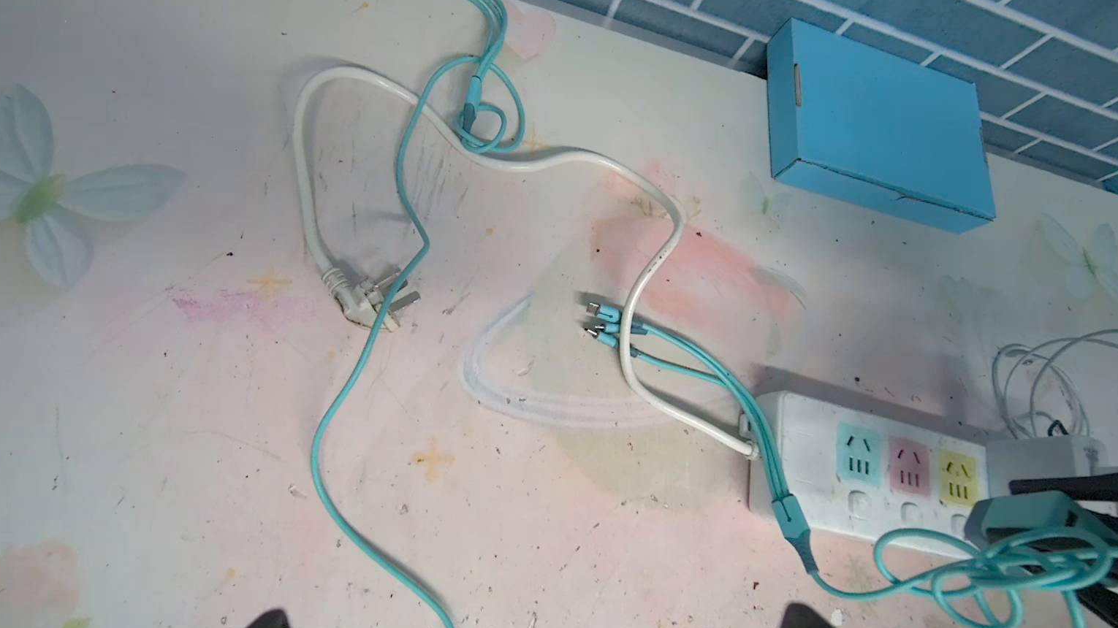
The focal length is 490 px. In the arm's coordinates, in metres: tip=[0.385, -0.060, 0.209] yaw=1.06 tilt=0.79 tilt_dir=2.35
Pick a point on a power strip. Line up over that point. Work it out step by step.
Power strip: at (879, 475)
Spot straight below the gripper: (439, 532)
Gap right in the image ≈ 0.280 m
Gap up in the image ≈ 0.028 m
Image right, in the arm's axes = (cos(yaw), sin(yaw)) = (cos(1.06), sin(1.06)) = (0.489, 0.872)
Image up, in the arm's axes = (-sin(yaw), cos(yaw)) = (-0.872, 0.489)
Move = gap right × image right + gap up × image up = 0.280 × (0.489, 0.872) + 0.028 × (-0.872, 0.489) = (0.113, 0.258) m
Target = tip + move = (0.385, -0.060) + (0.113, 0.258) = (0.498, 0.198) m
Length of the move = √(0.113² + 0.258²) = 0.282 m
Already lined up (within 0.02 m)? 0.282 ≥ 0.02, so no
